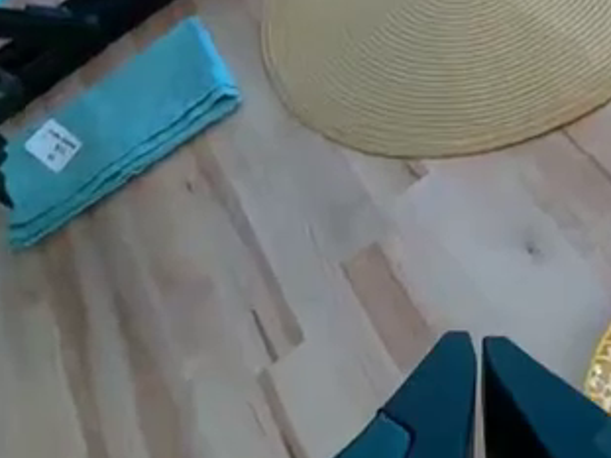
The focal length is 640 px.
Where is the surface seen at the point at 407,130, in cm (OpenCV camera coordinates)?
(7.5, -7.1, 46.2)

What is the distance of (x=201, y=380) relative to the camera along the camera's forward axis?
1.477 feet

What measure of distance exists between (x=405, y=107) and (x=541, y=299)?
0.603ft

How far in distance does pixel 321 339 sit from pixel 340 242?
6.9 centimetres

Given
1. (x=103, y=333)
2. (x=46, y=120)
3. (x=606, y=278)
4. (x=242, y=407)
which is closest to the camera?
(x=606, y=278)

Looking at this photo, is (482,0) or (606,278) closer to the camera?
(606,278)

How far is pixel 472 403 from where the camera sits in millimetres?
75

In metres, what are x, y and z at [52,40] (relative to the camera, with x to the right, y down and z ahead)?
(-0.232, -0.176, 0.652)

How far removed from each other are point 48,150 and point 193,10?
18.5 cm

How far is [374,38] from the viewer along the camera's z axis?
517mm

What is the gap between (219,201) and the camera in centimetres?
51.5

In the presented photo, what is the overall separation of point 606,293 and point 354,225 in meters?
0.177

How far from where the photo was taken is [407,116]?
18.40 inches

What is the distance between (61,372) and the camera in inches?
20.07

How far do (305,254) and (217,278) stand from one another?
7.1 centimetres

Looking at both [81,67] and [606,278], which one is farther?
[81,67]

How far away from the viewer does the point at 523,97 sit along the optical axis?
0.430 metres

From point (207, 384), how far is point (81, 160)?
0.256 meters

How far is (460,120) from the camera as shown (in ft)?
1.461

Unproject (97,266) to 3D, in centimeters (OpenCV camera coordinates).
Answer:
(-16.2, 3.1, 54.3)

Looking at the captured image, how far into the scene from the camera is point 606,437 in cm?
6.3

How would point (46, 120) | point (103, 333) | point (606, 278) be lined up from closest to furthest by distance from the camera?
point (606, 278), point (103, 333), point (46, 120)

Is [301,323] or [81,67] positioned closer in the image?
[301,323]
